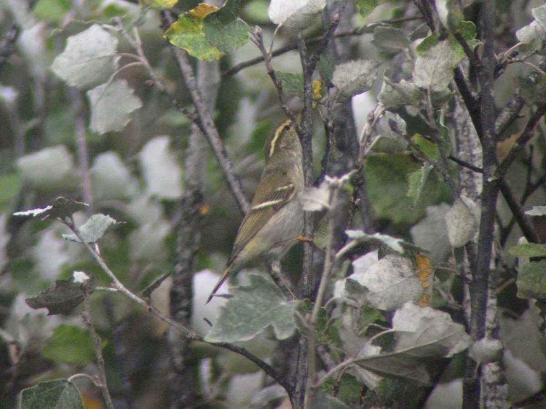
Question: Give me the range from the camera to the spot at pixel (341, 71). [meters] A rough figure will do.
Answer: 0.46 m.

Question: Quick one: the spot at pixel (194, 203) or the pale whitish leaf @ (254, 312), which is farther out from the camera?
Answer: The spot at pixel (194, 203).

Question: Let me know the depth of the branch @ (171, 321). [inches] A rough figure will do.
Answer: 18 in.

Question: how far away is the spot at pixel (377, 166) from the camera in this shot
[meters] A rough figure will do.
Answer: 0.58 m.

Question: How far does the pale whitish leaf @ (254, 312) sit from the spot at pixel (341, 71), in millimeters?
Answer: 133 mm.

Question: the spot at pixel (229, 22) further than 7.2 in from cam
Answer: Yep.

